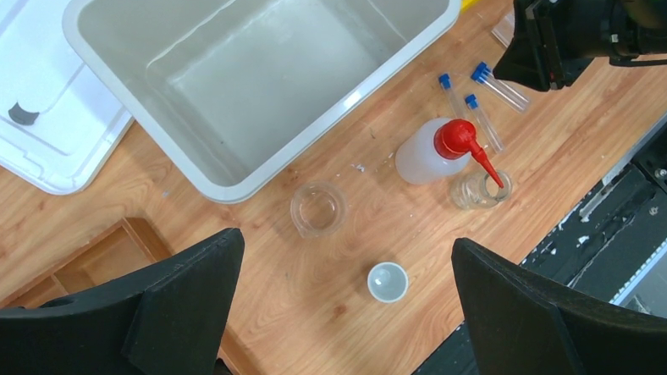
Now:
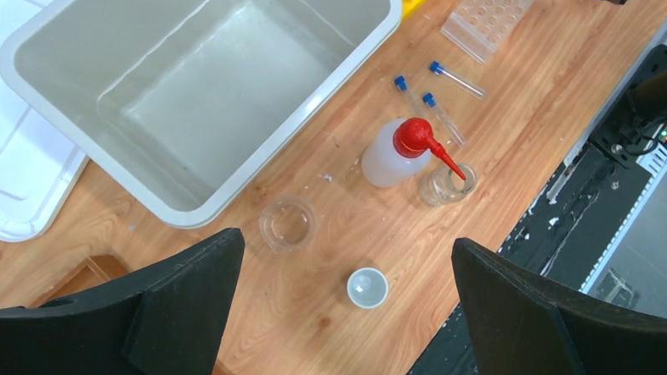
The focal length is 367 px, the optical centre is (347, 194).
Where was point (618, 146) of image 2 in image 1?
[662, 171]
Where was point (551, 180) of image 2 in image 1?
[586, 198]
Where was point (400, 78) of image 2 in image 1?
[445, 76]
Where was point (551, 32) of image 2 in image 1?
hidden
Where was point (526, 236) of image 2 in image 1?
[553, 251]
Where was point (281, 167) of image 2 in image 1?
[315, 152]
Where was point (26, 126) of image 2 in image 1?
[77, 84]
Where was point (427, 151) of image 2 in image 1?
[468, 155]
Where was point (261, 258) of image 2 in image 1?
[285, 239]
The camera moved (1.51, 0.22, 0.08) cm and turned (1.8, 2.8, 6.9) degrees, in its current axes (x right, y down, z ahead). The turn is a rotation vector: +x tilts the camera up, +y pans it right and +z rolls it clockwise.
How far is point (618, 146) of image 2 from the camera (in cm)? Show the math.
Match in image 1: (662, 171)
Lens distortion: small
Without the rotation = (662, 171) rotated by (-1.8, -2.8, -6.9) degrees = (627, 148)
Parallax in x = 627 - 618 = 9 px, too small to triangulate
Estimated depth ~ 49.5 cm
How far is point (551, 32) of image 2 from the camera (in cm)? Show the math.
Match in image 1: hidden, so can't triangulate
Estimated depth ~ 52.1 cm
